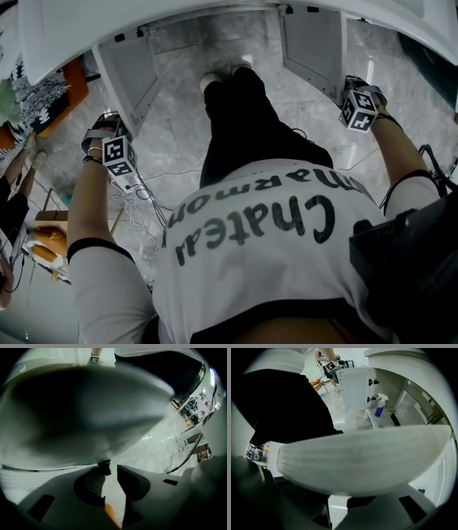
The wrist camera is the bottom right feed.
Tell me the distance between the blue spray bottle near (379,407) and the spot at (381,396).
4 inches

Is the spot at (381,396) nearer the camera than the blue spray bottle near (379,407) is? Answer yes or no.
yes

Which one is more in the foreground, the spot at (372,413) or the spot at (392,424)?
the spot at (392,424)

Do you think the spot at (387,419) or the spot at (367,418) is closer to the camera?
the spot at (387,419)

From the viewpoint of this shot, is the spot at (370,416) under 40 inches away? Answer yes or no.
yes

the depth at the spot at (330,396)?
51 inches

